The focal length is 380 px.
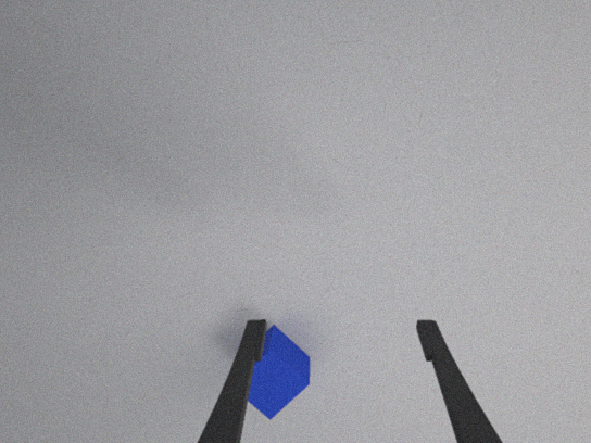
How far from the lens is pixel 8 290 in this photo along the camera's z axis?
0.239 m

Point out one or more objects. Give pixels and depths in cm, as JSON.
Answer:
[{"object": "cube", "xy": [278, 374], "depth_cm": 20.7}]

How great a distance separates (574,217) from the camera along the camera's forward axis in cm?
21.5

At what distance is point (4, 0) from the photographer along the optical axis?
0.211 m

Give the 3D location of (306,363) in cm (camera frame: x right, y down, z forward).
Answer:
(0.8, 8.5, 22.6)

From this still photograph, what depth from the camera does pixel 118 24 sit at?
0.689 feet

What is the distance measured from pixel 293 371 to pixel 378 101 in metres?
0.155

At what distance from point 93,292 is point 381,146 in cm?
18.9

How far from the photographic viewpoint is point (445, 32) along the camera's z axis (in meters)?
0.202

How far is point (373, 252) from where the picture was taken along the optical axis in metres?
0.225

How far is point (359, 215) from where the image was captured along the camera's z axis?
0.221 metres

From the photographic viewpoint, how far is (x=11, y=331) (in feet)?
0.799

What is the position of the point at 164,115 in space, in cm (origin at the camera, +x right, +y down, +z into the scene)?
(-7.0, -5.7, 21.7)

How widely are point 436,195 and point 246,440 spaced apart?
198 mm
